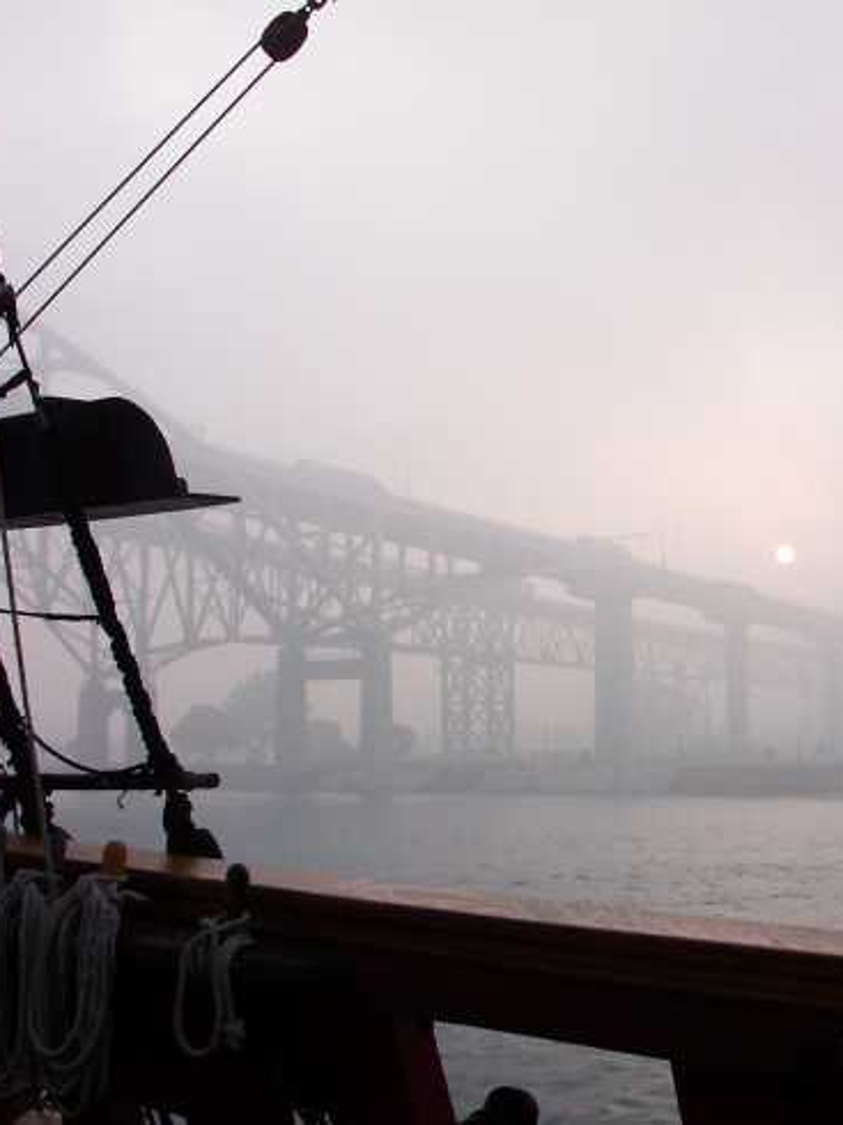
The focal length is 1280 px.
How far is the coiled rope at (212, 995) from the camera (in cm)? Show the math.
Edges: (216, 917), (206, 1057)
Actual span: about 23.2 cm
Span in pixels = sqrt((216 - 206)^2 + (1057 - 917)^2) = 140 px
Depth = focal length * actual span / span in pixels = 1280 * 23.2 / 140 = 212.1 cm
